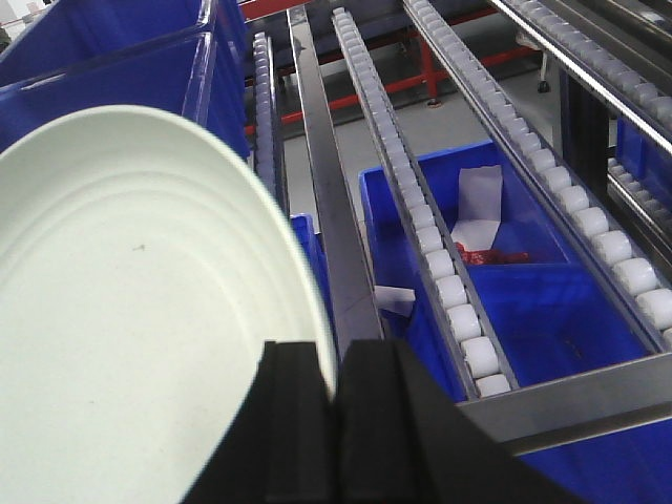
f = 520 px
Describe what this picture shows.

A large round white object fills the left side in front of a rack with metal rails and rows of white rollers, with blue bins below.

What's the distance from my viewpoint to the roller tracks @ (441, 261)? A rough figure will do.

50 cm.

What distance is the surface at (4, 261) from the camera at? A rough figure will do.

21 cm.

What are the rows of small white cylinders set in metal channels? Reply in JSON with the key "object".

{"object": "roller tracks"}

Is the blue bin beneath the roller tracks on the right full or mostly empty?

mostly empty

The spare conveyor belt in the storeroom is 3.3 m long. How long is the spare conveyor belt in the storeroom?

3.3 m

